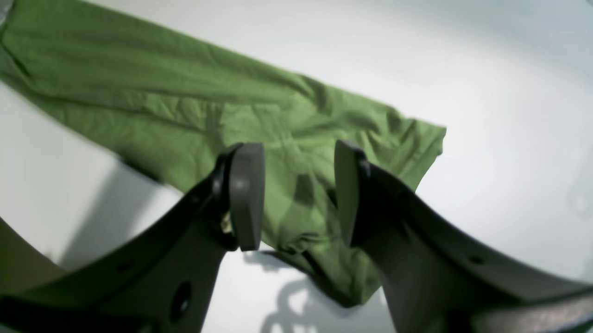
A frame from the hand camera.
Which is the more distant of pixel (337, 296) and pixel (290, 28)?

pixel (290, 28)

Please determine how far apart pixel (568, 47) and pixel (400, 317) are. In inches, please.

about 19.2 in

How far is pixel (103, 211) from pixel (282, 245), in inches?

about 7.7 in

So how far away from us is pixel (568, 47) in this picture, in inches?

about 13.6 in

Answer this for the image: pixel (400, 317) closer to the camera than pixel (282, 245)? Write 1 for yes and 0 for no.

1

What's the distance to pixel (103, 211) from the camera position, in inches?

about 10.6 in

